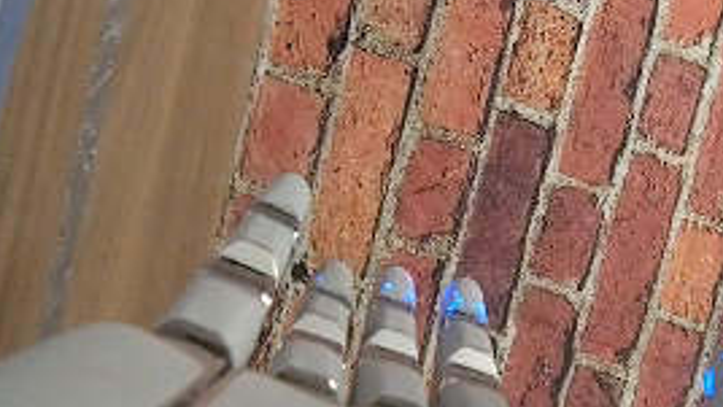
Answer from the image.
### The spot at pixel (265, 154) closer than 30 centimetres to the lens?
Nope.

### How far does the camera sit from the spot at pixel (66, 122)? Round it.
27 centimetres.

### What's the depth to the spot at pixel (416, 281)? Round it.
54 centimetres.

### camera distance: the spot at pixel (200, 22) less than the spot at pixel (619, 367)?
Yep.

### Am I right that the spot at pixel (44, 44) is closer to the camera than the spot at pixel (432, 297), or not?
Yep.

### How far do you reckon the spot at pixel (265, 154) is from the spot at pixel (432, 297)? Round it.
19 centimetres.

